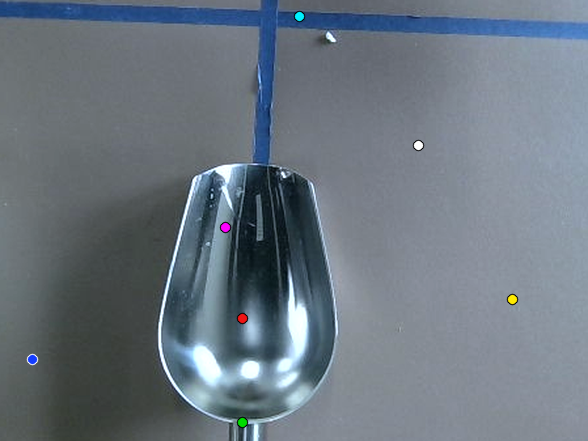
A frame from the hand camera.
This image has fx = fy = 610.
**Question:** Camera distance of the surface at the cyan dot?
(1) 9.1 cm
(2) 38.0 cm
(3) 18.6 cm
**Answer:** 2

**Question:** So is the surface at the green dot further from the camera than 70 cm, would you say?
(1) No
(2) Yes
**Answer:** 1

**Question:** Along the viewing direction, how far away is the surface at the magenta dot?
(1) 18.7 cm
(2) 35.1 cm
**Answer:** 2

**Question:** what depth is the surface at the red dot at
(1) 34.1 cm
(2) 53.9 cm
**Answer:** 1

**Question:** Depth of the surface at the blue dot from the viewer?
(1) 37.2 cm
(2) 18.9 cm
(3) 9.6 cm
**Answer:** 1

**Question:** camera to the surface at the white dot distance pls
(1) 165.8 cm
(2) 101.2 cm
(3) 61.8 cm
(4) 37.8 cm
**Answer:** 4

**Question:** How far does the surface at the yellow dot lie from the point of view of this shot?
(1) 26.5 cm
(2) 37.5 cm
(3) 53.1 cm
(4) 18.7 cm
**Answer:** 2

